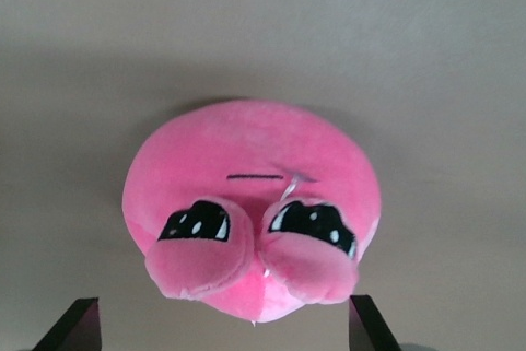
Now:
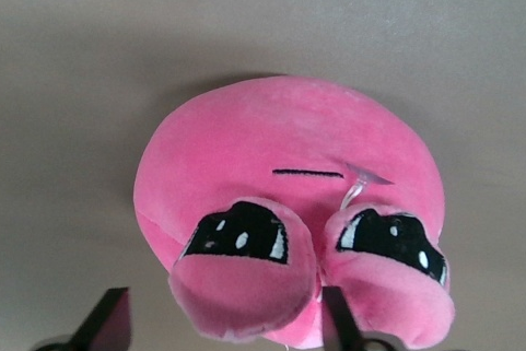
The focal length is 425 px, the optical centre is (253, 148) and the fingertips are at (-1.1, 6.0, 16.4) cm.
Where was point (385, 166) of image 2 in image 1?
[318, 169]
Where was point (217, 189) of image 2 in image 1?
[184, 193]
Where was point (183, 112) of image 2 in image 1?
[159, 133]
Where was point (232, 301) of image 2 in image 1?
[186, 269]
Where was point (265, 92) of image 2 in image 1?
[223, 114]
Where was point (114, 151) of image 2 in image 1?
[107, 168]
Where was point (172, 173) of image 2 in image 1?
[150, 183]
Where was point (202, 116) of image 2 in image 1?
[174, 136]
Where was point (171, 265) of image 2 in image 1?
[147, 250]
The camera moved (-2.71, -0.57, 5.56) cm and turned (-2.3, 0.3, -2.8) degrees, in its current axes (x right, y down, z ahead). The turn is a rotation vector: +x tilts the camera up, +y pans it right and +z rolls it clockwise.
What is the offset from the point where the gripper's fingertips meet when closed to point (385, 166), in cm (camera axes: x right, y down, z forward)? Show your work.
Match in image 1: (318, 169)
Lens distortion: small
With the camera's turn undone = (318, 169) rotated by (2.3, -0.3, 2.8) degrees = (315, 155)
Parallax in x = 315 - 385 = -70 px
Pixels from centre = 315 - 253 = 62 px
Depth = (focal length × move right - pixels from centre × move ahead) / parallax = (425 × (-2.71) - 62 × 5.56) / (-70) = (-1151.75 - 344.72) / (-70) = -1496.47 / (-70) = 21.4 cm
Right of the camera = (x - centre x) × depth / focal length = (385 - 253) × 21.4 / 425 = 6.6 cm
Down from the camera = (y - centre y) × depth / focal length = (166 - 148) × 21.4 / 425 = 0.9 cm
Offset = (right, down, depth) - fingertips = (6.6, 0.9, 21.4) - (-1.1, 6.0, 16.4) = (7.7, -5.1, 5.0) cm
Between the fingers? no
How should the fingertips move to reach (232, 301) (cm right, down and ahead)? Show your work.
Match in image 1: (186, 269)
Lens distortion: small
With the camera's turn undone = (186, 269) rotated by (2.3, -0.3, 2.8) degrees = (179, 247)
Parallax in y = 247 - 301 = -54 px
Pixels from centre = 247 - 148 = 99 px
Depth = (focal length × move down - pixels from centre × move ahead) / parallax = (425 × (-0.57) - 99 × 5.56) / (-54) = (-242.25 - 550.44) / (-54) = -792.69 / (-54) = 14.7 cm
Right of the camera = (x - centre x) × depth / focal length = (232 - 253) × 14.7 / 425 = -0.7 cm
Down from the camera = (y - centre y) × depth / focal length = (301 - 148) × 14.7 / 425 = 5.3 cm
Offset = (right, down, depth) - fingertips = (-0.7, 5.3, 14.7) - (-1.1, 6.0, 16.4) = (0.4, -0.7, -1.7) cm
Between the fingers? yes
